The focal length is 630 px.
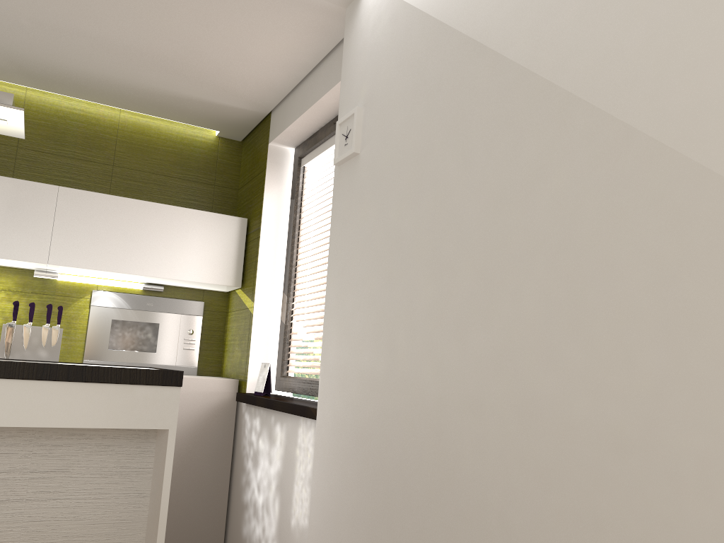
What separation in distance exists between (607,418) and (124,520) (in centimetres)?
175

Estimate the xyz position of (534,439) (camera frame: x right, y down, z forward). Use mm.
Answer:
(372, 361, 1348)

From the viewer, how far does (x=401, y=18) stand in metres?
2.17

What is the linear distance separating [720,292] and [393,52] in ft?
4.88

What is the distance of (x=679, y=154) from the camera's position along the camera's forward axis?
112 centimetres

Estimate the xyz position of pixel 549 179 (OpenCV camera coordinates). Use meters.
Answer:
(0.42, -0.21, 1.41)

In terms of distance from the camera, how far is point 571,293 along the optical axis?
131 cm

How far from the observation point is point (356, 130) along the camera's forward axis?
91.6 inches

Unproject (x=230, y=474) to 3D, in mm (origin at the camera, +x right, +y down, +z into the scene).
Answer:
(-747, 1154, 3571)

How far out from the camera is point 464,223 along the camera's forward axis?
5.50 ft

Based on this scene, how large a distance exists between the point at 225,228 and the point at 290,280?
0.56 m

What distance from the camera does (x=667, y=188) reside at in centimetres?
114

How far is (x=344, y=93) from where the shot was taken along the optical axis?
252 centimetres

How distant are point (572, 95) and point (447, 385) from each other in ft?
2.55

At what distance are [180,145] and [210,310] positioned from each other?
108cm

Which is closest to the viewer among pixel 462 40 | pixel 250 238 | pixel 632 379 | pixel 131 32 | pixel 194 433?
pixel 632 379

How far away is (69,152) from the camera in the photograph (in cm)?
375

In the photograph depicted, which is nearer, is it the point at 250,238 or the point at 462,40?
the point at 462,40

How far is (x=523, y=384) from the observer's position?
4.59 ft

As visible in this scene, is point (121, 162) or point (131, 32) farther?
point (121, 162)

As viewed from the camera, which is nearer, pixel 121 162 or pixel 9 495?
pixel 9 495

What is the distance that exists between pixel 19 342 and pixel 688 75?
340 cm

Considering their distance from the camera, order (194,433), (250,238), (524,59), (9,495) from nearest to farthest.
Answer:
(524,59) → (9,495) → (194,433) → (250,238)
